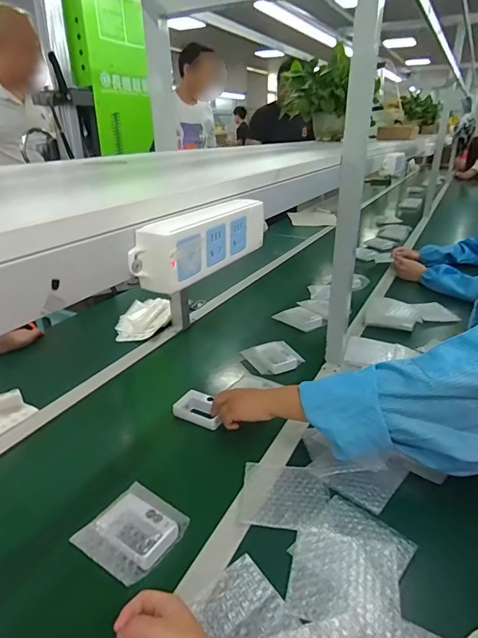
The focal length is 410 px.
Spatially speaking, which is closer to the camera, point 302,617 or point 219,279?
point 302,617

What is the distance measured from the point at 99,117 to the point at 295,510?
1221 millimetres

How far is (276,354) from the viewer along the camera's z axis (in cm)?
94.3

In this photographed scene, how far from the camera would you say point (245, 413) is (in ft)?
2.254

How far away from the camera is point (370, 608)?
1.472 ft

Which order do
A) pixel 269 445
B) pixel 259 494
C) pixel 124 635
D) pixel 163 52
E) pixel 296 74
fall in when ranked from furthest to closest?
1. pixel 296 74
2. pixel 163 52
3. pixel 269 445
4. pixel 259 494
5. pixel 124 635

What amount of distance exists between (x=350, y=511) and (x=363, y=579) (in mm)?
102

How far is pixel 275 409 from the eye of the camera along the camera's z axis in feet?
2.189

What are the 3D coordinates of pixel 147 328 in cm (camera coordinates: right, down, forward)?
(-24.1, 2.5, 106.9)

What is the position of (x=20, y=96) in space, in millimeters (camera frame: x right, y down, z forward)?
(-836, -852, 1557)

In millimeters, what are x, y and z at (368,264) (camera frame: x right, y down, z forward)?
(487, -206, 1527)

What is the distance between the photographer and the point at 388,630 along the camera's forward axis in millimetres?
432

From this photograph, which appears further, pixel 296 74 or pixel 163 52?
pixel 296 74

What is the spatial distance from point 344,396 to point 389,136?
4.659 feet

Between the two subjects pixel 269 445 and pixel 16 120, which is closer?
pixel 269 445

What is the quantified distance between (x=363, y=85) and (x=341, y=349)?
0.516 meters

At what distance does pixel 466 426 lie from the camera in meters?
0.554

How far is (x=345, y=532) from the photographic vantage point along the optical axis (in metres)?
0.534

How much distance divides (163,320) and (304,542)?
699 mm

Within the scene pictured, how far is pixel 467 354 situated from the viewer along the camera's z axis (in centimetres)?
55.9

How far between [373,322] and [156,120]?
2.357 feet

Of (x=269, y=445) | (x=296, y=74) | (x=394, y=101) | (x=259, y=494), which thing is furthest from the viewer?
(x=394, y=101)

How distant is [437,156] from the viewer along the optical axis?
2.105 meters
